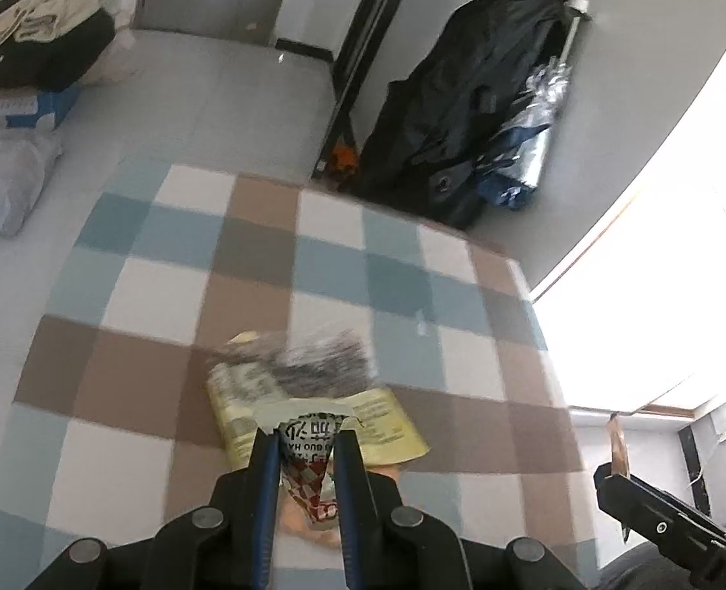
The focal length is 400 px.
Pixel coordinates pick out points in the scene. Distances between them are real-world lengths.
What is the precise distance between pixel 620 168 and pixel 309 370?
0.40 m

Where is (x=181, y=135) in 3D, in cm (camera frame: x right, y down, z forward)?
(-55.0, -52.7, 110.2)

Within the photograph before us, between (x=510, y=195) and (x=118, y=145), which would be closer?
(x=510, y=195)

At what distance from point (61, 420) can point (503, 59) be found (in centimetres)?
56.9

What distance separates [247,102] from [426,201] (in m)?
1.19

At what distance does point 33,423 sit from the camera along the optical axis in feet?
0.50

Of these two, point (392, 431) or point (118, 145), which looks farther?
point (118, 145)

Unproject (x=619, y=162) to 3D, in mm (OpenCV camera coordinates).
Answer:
(294, -157, 367)

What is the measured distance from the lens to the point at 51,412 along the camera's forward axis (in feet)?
0.53

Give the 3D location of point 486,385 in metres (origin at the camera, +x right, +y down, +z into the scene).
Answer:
(0.105, 0.072, 0.316)

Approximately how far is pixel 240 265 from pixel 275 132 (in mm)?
1173

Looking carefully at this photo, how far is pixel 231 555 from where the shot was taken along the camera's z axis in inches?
2.40

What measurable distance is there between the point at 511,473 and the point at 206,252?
0.29 metres

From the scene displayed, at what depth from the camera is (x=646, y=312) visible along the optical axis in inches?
21.60

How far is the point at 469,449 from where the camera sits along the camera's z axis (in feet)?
0.89

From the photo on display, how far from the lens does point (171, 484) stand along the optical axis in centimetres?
17.4

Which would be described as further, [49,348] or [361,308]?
[361,308]

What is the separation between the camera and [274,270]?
29.7cm

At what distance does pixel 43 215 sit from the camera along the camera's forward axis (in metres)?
0.70

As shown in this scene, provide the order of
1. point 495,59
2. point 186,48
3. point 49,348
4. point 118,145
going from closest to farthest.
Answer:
point 49,348
point 495,59
point 118,145
point 186,48

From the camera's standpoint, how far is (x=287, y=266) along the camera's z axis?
305 millimetres

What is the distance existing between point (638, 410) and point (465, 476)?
1042 mm

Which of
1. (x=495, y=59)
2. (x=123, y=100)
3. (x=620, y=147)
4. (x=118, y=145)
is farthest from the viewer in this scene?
(x=123, y=100)
